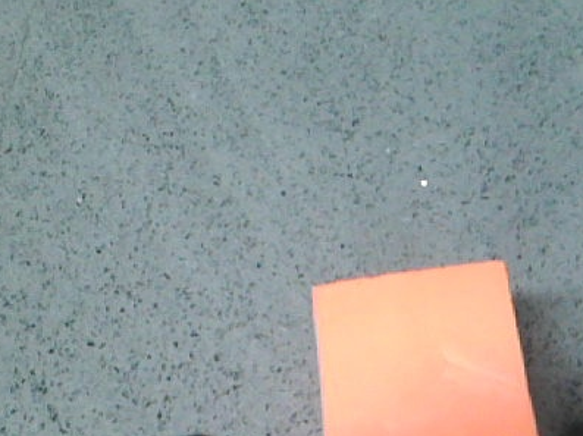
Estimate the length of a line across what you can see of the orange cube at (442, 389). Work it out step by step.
True size ≈ 5.7 cm
Edge pixels: (322, 403), (525, 381)
Size in the image = √((525 − 322)² + (403 − 381)²) = 204 px
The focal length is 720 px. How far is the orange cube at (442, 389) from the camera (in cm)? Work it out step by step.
Distance from the camera = focal length × true size ÷ size in the image = 720 × 5.7 ÷ 204 = 20.1 cm
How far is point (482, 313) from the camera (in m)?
0.213
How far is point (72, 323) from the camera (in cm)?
29.3
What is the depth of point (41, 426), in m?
0.273
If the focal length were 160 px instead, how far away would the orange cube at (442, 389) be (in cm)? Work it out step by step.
Distance from the camera = focal length × true size ÷ size in the image = 160 × 5.7 ÷ 204 = 4.5 cm
